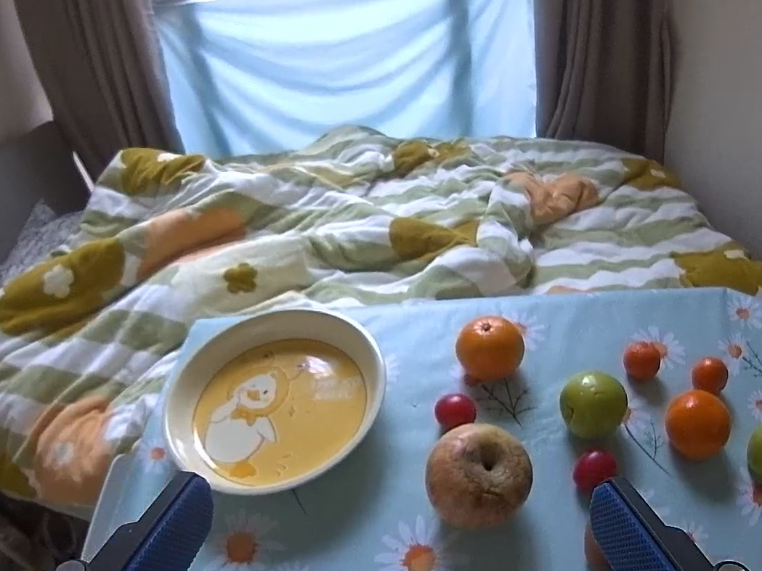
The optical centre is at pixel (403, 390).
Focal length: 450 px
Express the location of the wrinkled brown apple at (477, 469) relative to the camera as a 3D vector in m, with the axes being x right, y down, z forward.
(0.045, 0.074, 0.267)
